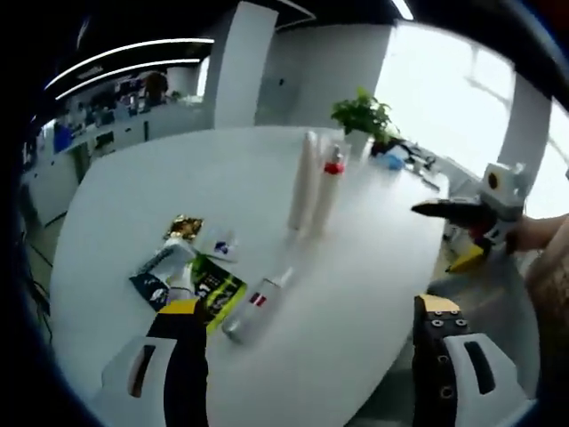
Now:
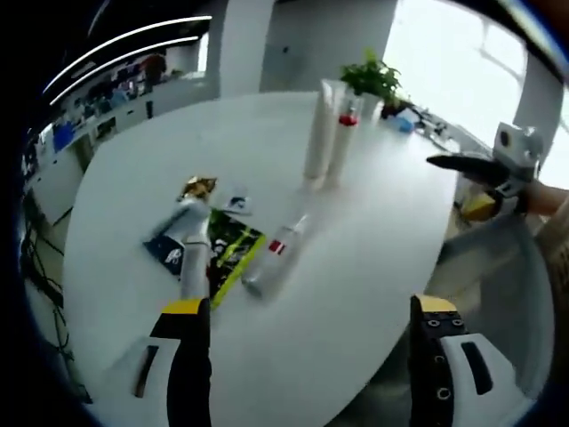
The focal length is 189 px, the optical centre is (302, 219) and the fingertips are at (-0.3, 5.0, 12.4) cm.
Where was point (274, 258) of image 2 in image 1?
[254, 310]
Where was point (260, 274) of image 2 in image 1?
[241, 324]
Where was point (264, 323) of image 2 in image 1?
[244, 369]
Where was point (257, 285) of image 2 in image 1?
[237, 333]
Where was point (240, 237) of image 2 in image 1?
[223, 285]
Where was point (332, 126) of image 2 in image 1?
[316, 176]
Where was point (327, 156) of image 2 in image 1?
[311, 207]
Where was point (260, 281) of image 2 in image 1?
[240, 330]
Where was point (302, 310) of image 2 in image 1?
[281, 360]
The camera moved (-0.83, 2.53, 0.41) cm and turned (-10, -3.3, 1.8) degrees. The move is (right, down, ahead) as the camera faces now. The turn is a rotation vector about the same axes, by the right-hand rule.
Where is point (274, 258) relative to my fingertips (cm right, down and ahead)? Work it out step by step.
In image 1: (254, 310)
Lens distortion: too large to triangulate
Estimated depth ≈ 19.1 cm
Right of the camera ≈ -3.0 cm
Down from the camera ≈ 4.1 cm
From the fingertips = (right, down, depth) - fingertips = (-3.0, 4.1, 19.1) - (-0.3, 5.0, 12.4) = (-2.7, -0.9, 6.7) cm
Between the fingers? no
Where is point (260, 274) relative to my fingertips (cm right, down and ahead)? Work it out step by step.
In image 1: (241, 324)
Lens distortion: too large to triangulate
Estimated depth ≈ 19.1 cm
Right of the camera ≈ -4.4 cm
Down from the camera ≈ 5.8 cm
From the fingertips = (right, down, depth) - fingertips = (-4.4, 5.8, 19.1) - (-0.3, 5.0, 12.4) = (-4.1, 0.8, 6.7) cm
Between the fingers? no
